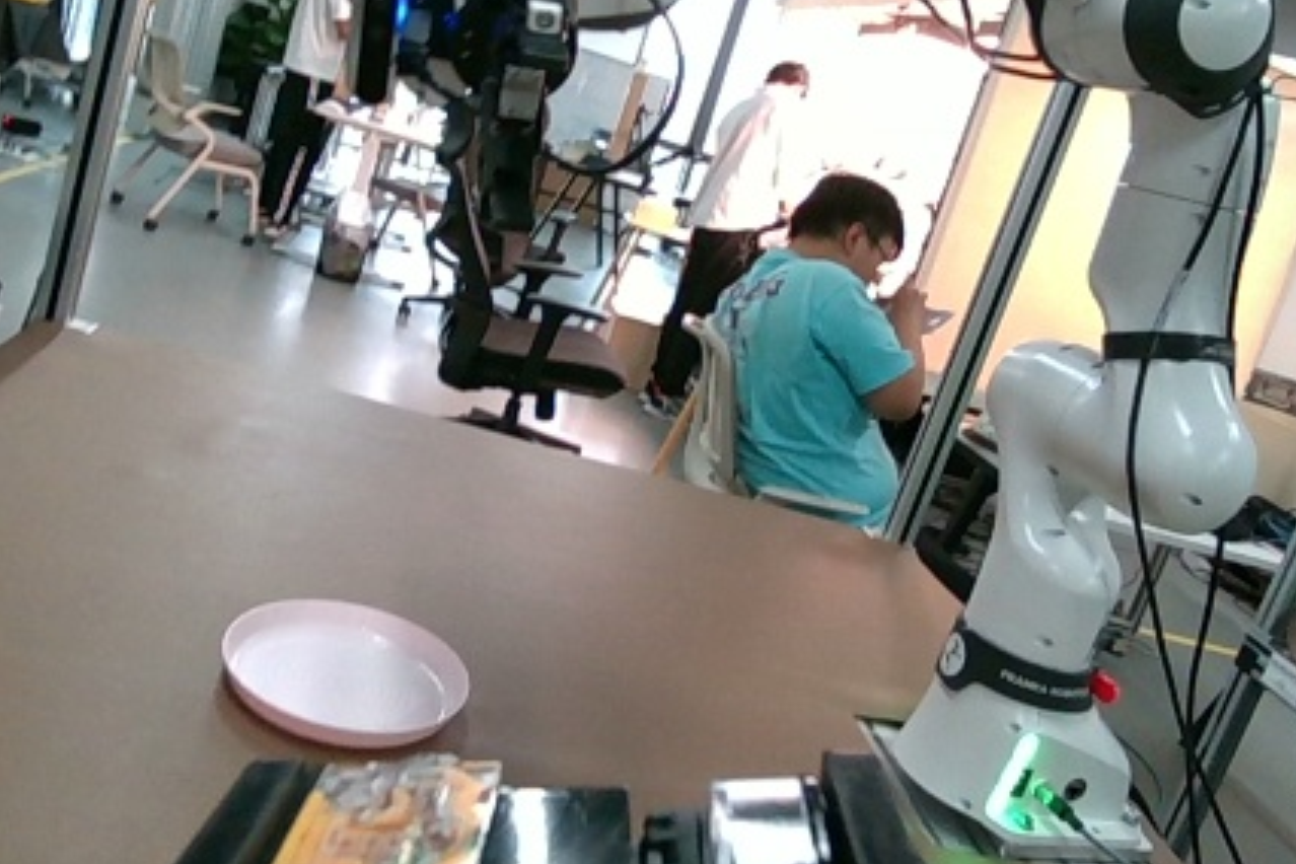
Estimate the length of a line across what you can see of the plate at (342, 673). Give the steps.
True span ≈ 17.6 cm
Edge pixels: (224, 650), (466, 698)
Apparent span = √((466 - 224)² + (698 - 650)²) = 247 px
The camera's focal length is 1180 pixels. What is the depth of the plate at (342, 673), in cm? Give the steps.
Distance from the camera = focal length × true span / apparent span = 1180 × 17.6 / 247 = 84.1 cm
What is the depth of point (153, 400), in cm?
127.1
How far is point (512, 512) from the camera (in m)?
1.31
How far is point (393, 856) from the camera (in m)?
0.14
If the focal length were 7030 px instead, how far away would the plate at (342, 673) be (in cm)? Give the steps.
Distance from the camera = focal length × true span / apparent span = 7030 × 17.6 / 247 = 500.9 cm
